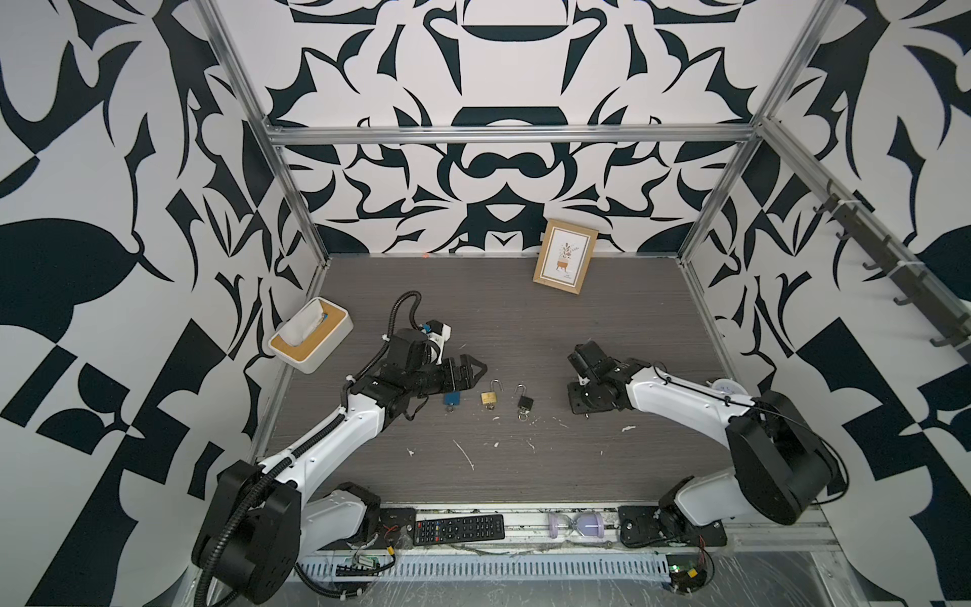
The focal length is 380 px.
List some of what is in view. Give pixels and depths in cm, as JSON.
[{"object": "black remote control", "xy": [444, 530], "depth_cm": 73.8}, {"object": "wooden picture frame", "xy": [566, 254], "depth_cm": 111.6}, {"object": "small wired circuit board", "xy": [367, 566], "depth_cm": 71.1}, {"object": "white tissue box wooden lid", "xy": [301, 343], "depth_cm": 97.4}, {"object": "purple hourglass timer", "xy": [591, 524], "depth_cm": 73.4}, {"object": "brass padlock", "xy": [489, 398], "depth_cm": 92.7}]
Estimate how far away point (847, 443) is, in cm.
71.1
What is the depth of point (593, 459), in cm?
84.3
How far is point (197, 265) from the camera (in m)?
0.747
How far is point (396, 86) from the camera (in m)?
0.879
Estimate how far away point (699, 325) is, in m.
1.101
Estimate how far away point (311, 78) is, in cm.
86.6
